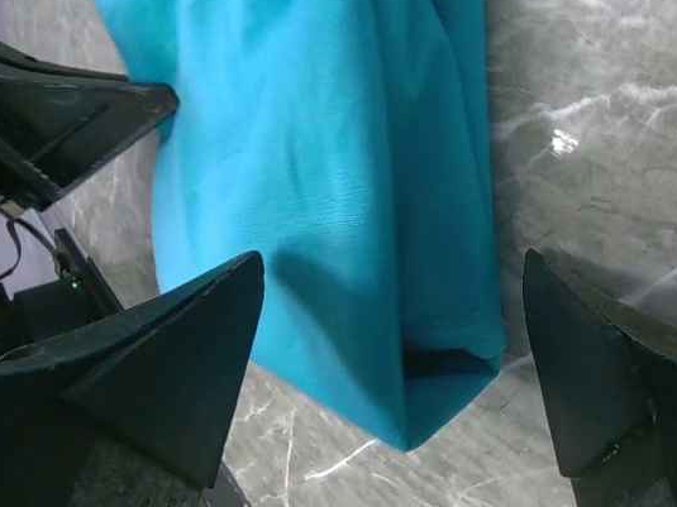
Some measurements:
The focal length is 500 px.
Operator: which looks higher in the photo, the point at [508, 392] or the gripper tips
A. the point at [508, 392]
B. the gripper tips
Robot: B
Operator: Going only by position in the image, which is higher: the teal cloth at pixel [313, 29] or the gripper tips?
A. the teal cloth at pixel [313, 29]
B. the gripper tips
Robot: A
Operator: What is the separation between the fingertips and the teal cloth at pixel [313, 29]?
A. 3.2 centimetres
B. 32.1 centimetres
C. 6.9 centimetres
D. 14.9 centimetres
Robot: C
